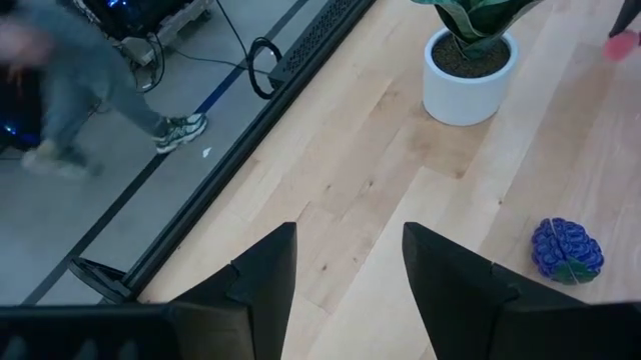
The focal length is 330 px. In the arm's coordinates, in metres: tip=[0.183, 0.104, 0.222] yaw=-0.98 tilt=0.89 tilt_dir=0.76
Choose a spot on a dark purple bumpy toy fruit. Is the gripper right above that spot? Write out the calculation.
Dark purple bumpy toy fruit: pixel (566, 251)
Where the gripper would land: (385, 323)
Error right in the image ≈ 0.153 m
Error up in the image ≈ 0.045 m
Image right, in the arm's axes = (cos(yaw), sin(yaw)) = (cos(-0.98), sin(-0.98)) = (0.557, -0.830)
Image up, in the arm's axes = (-sin(yaw), cos(yaw)) = (0.830, 0.557)
Move = error right × image right + error up × image up = 0.153 × (0.557, -0.830) + 0.045 × (0.830, 0.557) = (0.123, -0.102) m
Target = tip + move = (0.183, 0.104) + (0.123, -0.102) = (0.306, 0.002) m
Length of the move = √(0.123² + (-0.102)²) = 0.160 m
Lined up (within 0.02 m)? 0.160 ≥ 0.02, so no
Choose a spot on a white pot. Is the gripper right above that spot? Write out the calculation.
White pot: pixel (462, 100)
Where the gripper would land: (385, 323)
Error right in the image ≈ 0.105 m
Error up in the image ≈ 0.218 m
Image right, in the arm's axes = (cos(yaw), sin(yaw)) = (cos(-0.98), sin(-0.98)) = (0.557, -0.830)
Image up, in the arm's axes = (-sin(yaw), cos(yaw)) = (0.830, 0.557)
Move = error right × image right + error up × image up = 0.105 × (0.557, -0.830) + 0.218 × (0.830, 0.557) = (0.239, 0.034) m
Target = tip + move = (0.183, 0.104) + (0.239, 0.034) = (0.422, 0.138) m
Length of the move = √(0.239² + 0.034²) = 0.241 m
Lined up (within 0.02 m)? 0.241 ≥ 0.02, so no
